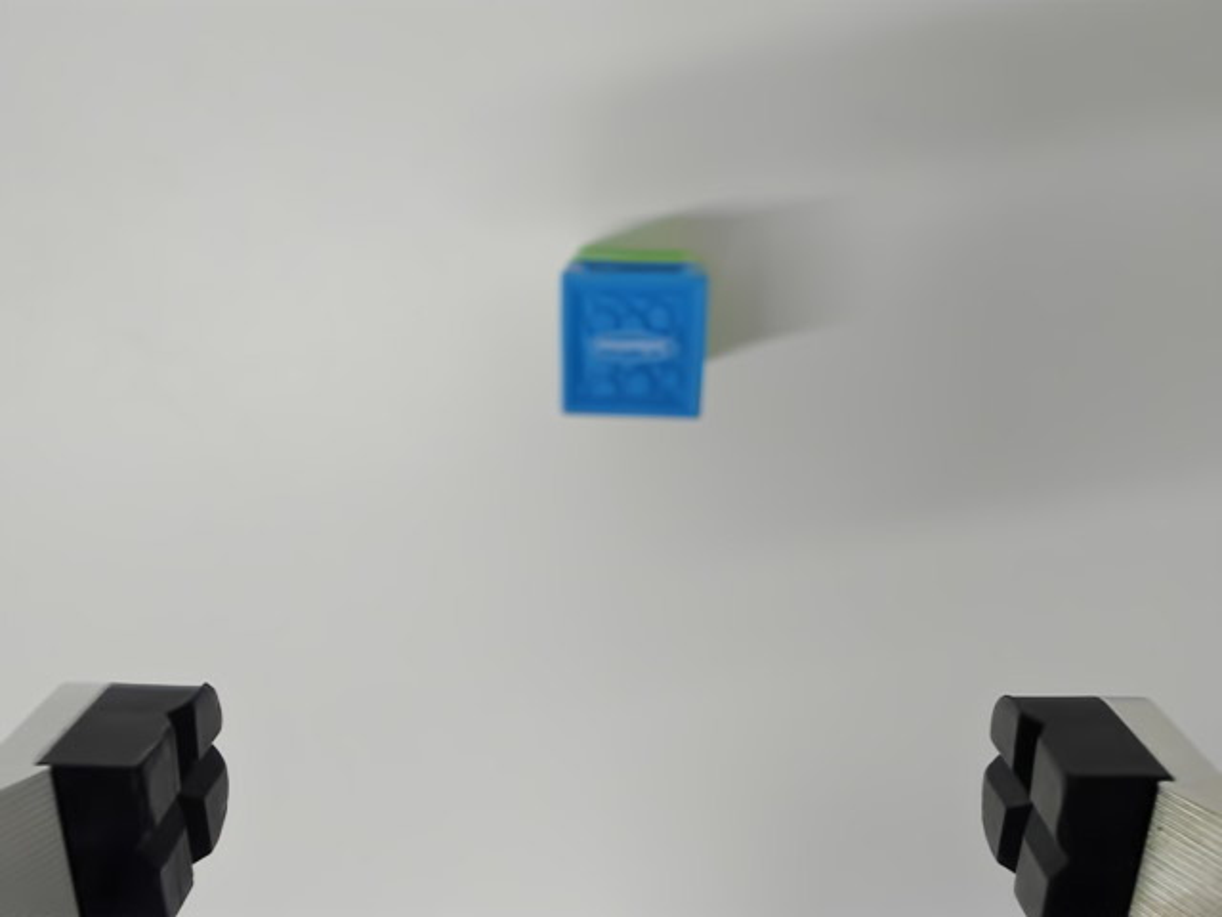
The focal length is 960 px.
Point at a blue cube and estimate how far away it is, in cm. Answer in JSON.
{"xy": [634, 310], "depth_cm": 35.5}
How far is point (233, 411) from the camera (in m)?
0.481
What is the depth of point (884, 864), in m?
0.546
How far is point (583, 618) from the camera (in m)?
0.508
